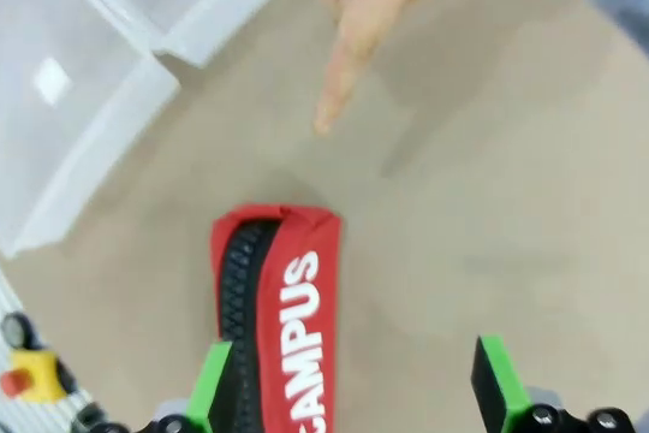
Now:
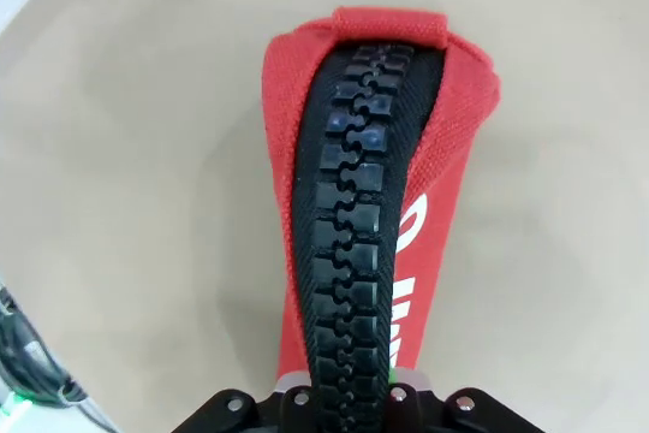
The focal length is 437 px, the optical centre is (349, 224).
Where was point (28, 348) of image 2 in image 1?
out of view
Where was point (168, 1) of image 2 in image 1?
[154, 210]
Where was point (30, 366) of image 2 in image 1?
out of view
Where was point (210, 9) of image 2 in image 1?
[175, 211]
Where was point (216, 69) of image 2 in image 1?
[185, 243]
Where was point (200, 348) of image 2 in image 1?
hidden
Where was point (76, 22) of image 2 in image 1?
[107, 226]
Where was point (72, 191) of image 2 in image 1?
[121, 321]
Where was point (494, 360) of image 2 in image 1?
[385, 381]
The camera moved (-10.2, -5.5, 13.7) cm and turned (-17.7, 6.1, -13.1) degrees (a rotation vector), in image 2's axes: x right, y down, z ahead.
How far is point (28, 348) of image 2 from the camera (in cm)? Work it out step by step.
Same point in image 1: out of view, so can't triangulate
Estimated depth ≈ 37.2 cm
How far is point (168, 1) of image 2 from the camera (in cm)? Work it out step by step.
Same point in image 1: (154, 210)
Lens distortion: too large to triangulate
Estimated depth ≈ 16.7 cm
